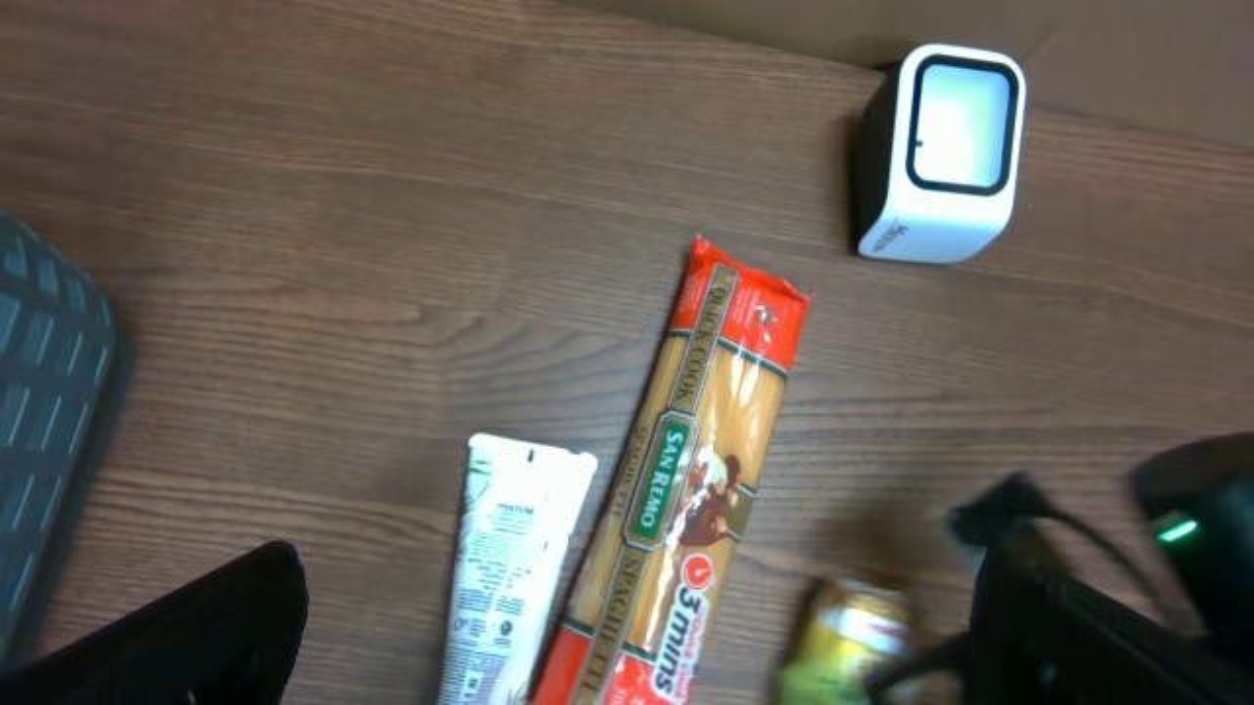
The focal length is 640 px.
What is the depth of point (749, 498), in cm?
37.0
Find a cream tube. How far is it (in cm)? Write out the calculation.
Position in the image: (530, 478)
Edges: (456, 568), (557, 580)
Apparent size = √((557 - 456)² + (580 - 568)²) = 102 px
Physical size ≈ 5.6 cm
Depth = focal length · physical size / apparent size = 640 · 5.6 / 102 = 35.1 cm
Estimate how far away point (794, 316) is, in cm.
40.6
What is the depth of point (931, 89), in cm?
40.3
